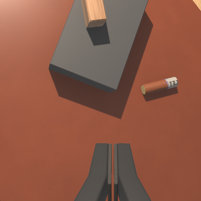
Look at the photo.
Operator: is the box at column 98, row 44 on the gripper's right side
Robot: Nope.
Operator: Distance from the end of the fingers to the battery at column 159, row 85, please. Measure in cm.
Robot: 24.3 centimetres.
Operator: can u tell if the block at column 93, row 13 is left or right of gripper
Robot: Left.
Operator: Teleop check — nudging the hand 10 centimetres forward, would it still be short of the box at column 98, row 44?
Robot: Yep.
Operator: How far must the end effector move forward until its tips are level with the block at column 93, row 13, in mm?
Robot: 197 millimetres.
